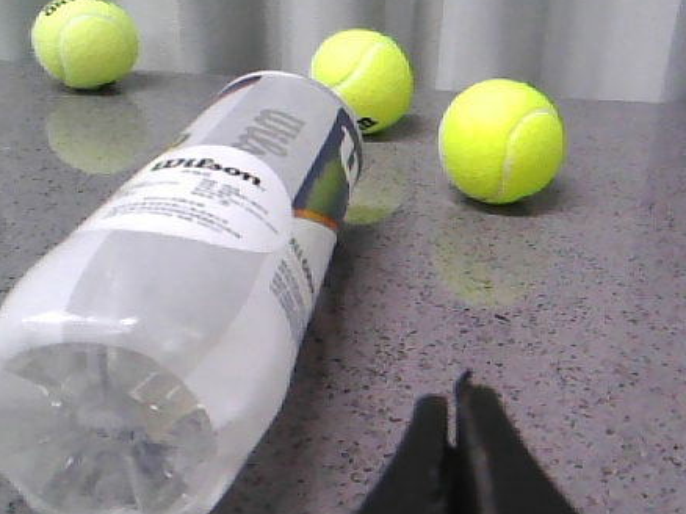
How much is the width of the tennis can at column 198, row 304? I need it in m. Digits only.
0.069
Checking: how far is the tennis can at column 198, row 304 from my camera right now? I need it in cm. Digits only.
19.2
